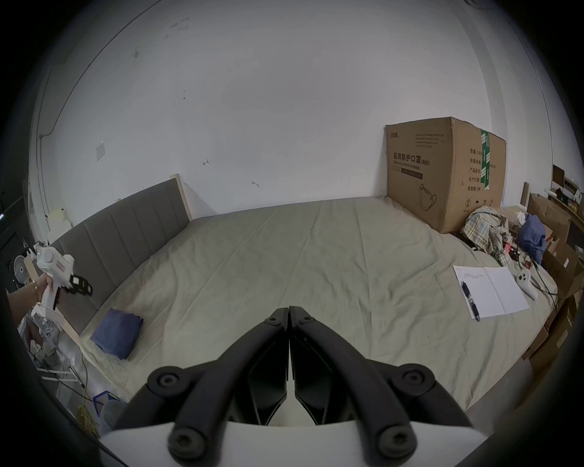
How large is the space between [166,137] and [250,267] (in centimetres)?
124.0

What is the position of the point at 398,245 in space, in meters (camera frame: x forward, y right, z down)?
(0.552, 0.387, 0.043)

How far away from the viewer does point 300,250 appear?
2.055 feet

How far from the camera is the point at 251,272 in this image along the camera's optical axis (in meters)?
0.545

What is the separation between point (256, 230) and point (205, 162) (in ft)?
2.263

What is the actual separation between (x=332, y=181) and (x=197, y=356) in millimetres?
1134

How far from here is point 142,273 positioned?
60.1 centimetres

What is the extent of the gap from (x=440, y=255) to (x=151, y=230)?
4.537ft

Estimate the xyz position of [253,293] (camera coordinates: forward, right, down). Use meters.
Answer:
(0.459, -0.107, 0.166)

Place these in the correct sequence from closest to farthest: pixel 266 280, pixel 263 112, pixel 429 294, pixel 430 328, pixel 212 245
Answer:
pixel 430 328 → pixel 429 294 → pixel 266 280 → pixel 212 245 → pixel 263 112

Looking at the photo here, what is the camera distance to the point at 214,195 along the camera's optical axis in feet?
3.845

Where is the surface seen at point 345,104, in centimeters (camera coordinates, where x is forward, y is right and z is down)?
(85.1, 33.8, -81.1)

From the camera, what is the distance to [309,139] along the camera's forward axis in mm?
980

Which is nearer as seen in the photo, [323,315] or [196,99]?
[323,315]

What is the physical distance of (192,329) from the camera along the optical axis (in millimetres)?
350

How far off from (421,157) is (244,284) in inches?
37.28

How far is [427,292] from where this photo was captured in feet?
1.143

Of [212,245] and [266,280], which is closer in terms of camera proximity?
[266,280]

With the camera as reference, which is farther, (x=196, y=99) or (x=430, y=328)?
(x=196, y=99)

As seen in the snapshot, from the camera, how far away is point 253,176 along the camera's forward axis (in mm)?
1106

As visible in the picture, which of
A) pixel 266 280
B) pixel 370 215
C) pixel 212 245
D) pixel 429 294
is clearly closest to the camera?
pixel 429 294

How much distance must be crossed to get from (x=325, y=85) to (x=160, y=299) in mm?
1361

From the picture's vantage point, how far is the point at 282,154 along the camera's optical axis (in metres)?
1.032
